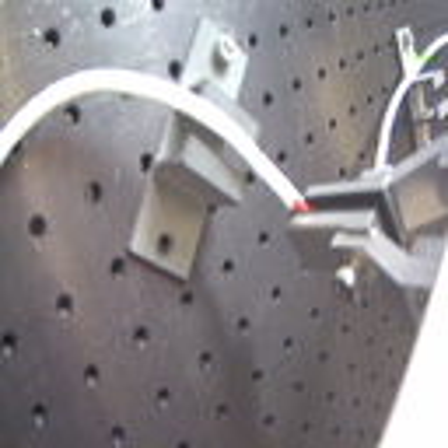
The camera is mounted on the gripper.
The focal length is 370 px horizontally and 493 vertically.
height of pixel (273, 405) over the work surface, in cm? It's 0.0 cm up.
